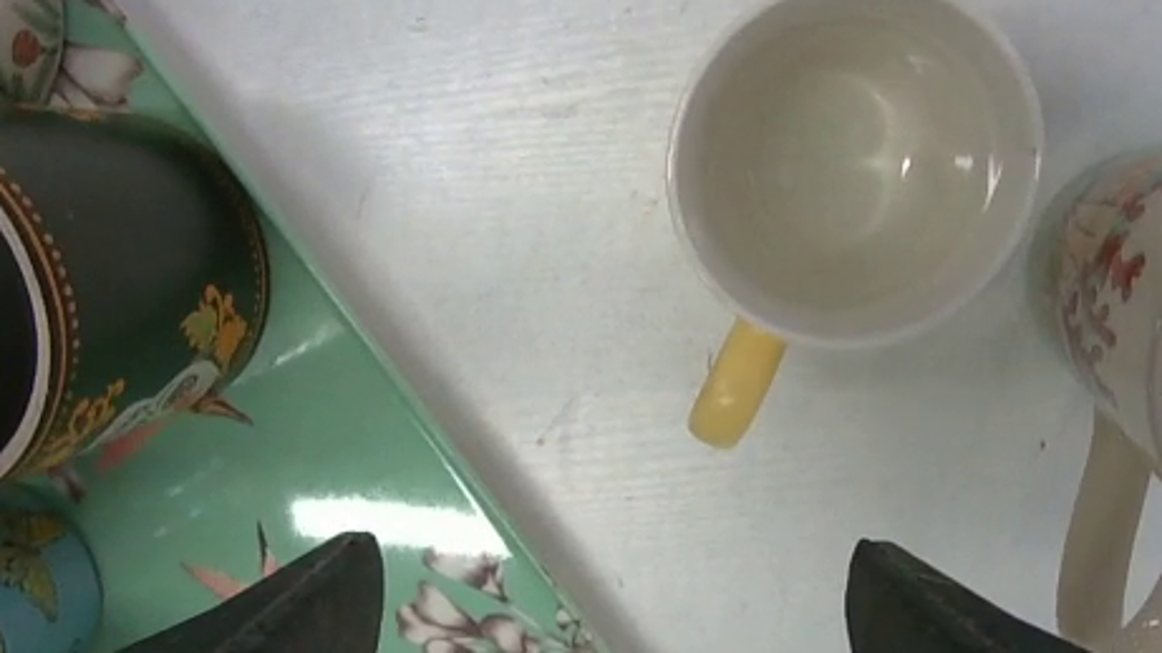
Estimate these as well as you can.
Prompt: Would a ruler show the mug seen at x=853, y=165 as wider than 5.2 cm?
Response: yes

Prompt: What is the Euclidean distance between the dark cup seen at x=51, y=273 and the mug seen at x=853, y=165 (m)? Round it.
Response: 0.23 m

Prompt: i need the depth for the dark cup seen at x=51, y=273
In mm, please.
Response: 241 mm

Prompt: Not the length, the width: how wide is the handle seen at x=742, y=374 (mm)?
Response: 15 mm

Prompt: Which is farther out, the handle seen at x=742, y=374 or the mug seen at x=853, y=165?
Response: the mug

